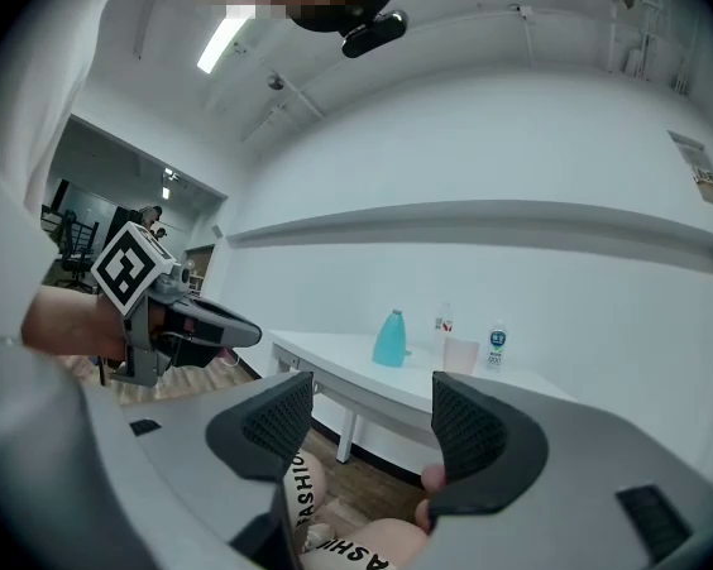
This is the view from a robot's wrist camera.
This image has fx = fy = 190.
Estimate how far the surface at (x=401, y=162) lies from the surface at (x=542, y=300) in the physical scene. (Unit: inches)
43.2 in
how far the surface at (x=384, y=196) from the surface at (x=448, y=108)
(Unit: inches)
33.8 in
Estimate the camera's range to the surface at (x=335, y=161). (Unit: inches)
56.7 in
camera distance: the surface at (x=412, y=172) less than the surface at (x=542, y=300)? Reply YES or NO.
NO
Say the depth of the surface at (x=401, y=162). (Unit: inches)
41.3 in
